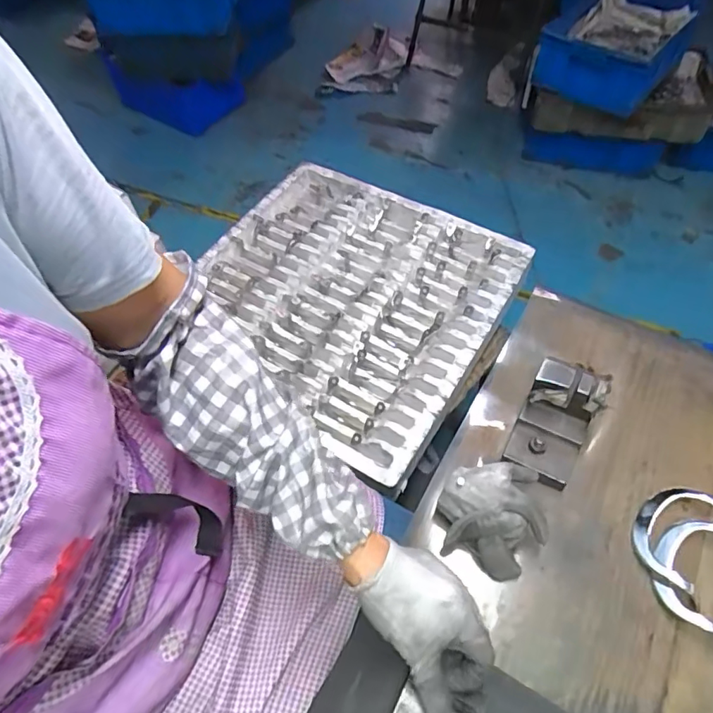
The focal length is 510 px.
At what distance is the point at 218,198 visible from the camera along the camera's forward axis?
6.592 ft

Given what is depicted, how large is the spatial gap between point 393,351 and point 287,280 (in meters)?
0.242

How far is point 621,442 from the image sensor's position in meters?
0.516

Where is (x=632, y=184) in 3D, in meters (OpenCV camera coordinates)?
(0.984, -0.615, 1.817)

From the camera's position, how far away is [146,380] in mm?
385

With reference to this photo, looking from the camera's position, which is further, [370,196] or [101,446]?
[370,196]

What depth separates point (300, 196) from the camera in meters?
1.105

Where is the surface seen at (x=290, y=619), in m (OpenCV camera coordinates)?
(-0.063, 0.251, 0.486)

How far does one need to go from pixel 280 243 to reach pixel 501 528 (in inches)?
30.18

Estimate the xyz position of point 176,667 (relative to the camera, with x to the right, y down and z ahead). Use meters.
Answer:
(-0.150, 0.259, 0.424)

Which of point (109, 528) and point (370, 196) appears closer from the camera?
point (109, 528)

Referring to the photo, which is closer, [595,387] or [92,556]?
[92,556]

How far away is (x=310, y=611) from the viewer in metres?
0.497

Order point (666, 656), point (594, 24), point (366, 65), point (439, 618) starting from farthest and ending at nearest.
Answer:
point (366, 65) → point (594, 24) → point (666, 656) → point (439, 618)

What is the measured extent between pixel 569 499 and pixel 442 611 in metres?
0.180

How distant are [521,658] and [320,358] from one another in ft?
1.763

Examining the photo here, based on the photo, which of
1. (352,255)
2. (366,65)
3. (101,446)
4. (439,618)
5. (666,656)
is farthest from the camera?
(366,65)

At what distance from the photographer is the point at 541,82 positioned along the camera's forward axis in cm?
158.9

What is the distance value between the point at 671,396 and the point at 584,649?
0.928 ft

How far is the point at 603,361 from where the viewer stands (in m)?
0.572

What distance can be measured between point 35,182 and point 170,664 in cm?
38.0

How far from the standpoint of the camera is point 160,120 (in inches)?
84.94

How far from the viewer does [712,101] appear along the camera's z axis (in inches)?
67.28
